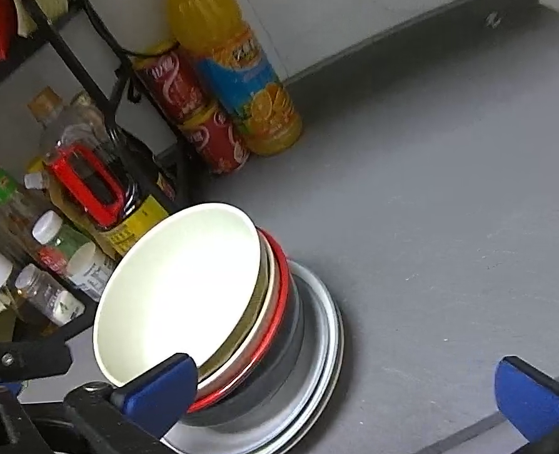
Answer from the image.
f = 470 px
> When you look at this picture and think about how far things are from the camera, which would you say is nearer, point (356, 383) or point (283, 241)?
Point (356, 383), I think.
> How much farther into the scene does point (63, 221) lie than point (344, 367)?
136 mm behind.
> How long would a straight line from point (283, 241) to point (356, 383) be?
Roughly 186 mm in a straight line.
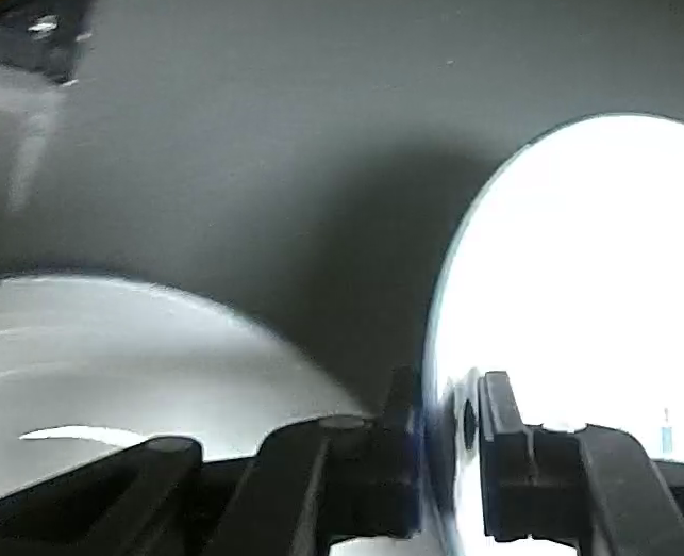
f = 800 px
> When you look at this picture and think about how far things are from the camera, which would you say is nearer, point (455, 470) or point (253, 530)?
Point (253, 530), I think.
> How long would a straight line from point (353, 230) to point (411, 9) be?
Roughly 105 mm in a straight line.
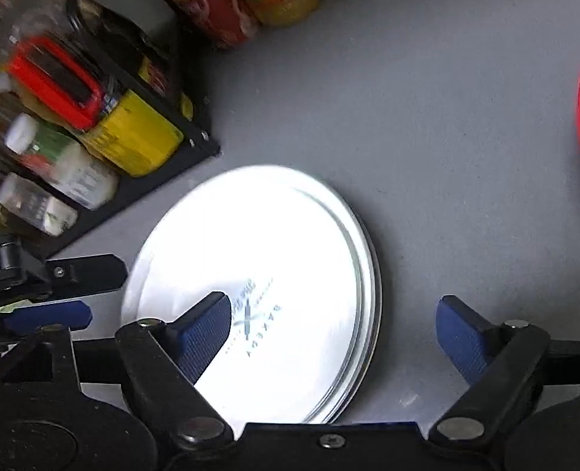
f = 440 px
> When you look at this picture and think about how far things are from the camera, which would you say is nearer, point (129, 247) or point (392, 308)?
Point (392, 308), I think.
> How long would a straight line from point (25, 125) to point (485, 8) be?
Roughly 445 mm in a straight line.
